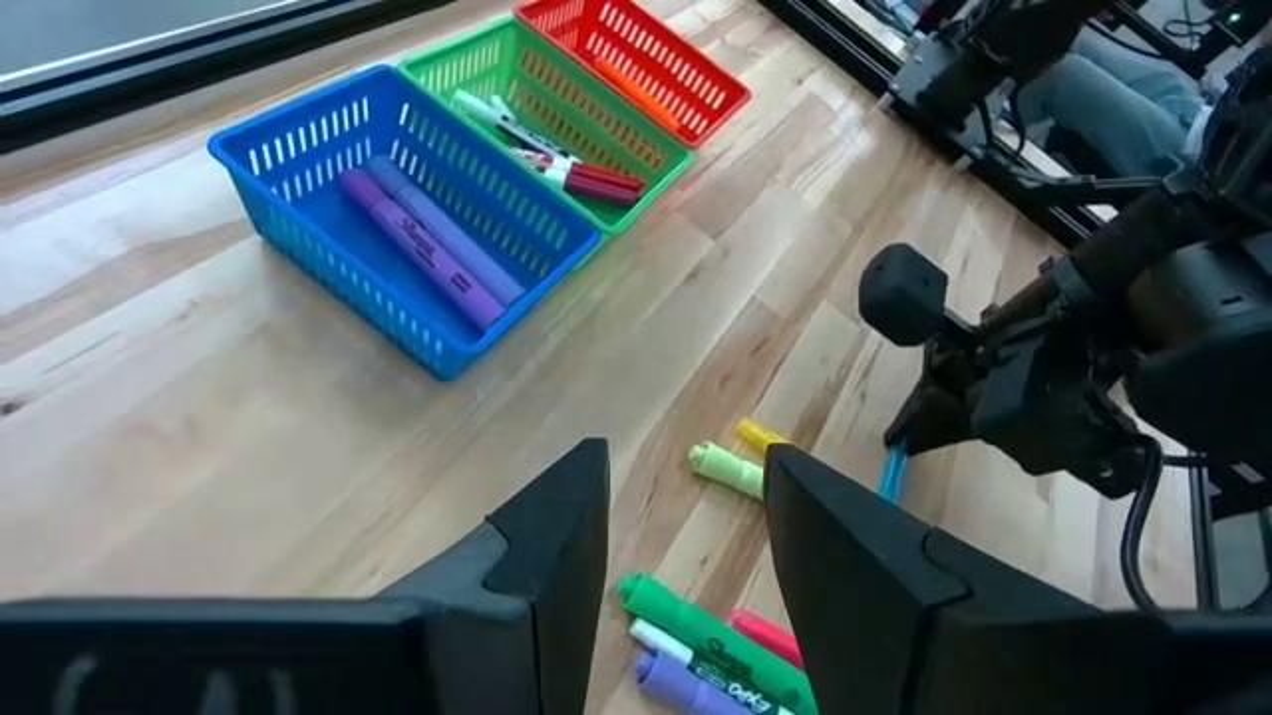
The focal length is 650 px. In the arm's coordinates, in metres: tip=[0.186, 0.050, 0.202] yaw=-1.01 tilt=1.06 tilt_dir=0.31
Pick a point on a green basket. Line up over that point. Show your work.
Green basket: at (501, 60)
Spot straight below the gripper: (463, 696)
Error right in the picture ≈ -0.048 m (measured parallel to the ground, though from here the point appears right of the landing spot)
Error up in the picture ≈ 0.368 m
Picture right, in the arm's axes = (cos(yaw), sin(yaw)) = (cos(-1.01), sin(-1.01)) = (0.532, -0.847)
Picture up, in the arm's axes = (-sin(yaw), cos(yaw)) = (0.847, 0.532)
Move = error right * picture right + error up * picture up = -0.048 * (0.532, -0.847) + 0.368 * (0.847, 0.532) = (0.286, 0.236) m
Goal = tip + move = (0.186, 0.050) + (0.286, 0.236) = (0.472, 0.286) m
Length of the move = sqrt(0.286^2 + 0.236^2) = 0.371 m
Lined up to begin with (within 0.02 m)? 0.371 >= 0.02, so no
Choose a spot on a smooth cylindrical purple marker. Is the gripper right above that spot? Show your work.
Smooth cylindrical purple marker: at (668, 684)
Spot straight below the gripper: (463, 696)
Error right in the picture ≈ 0.087 m
Error up in the picture ≈ 0.009 m
Picture right, in the arm's axes = (cos(yaw), sin(yaw)) = (cos(-1.01), sin(-1.01)) = (0.532, -0.847)
Picture up, in the arm's axes = (-sin(yaw), cos(yaw)) = (0.847, 0.532)
Move = error right * picture right + error up * picture up = 0.087 * (0.532, -0.847) + 0.009 * (0.847, 0.532) = (0.054, -0.069) m
Goal = tip + move = (0.186, 0.050) + (0.054, -0.069) = (0.240, -0.019) m
Length of the move = sqrt(0.054^2 + (-0.069)^2) = 0.088 m
Lined up (within 0.02 m)? 0.088 >= 0.02, so no
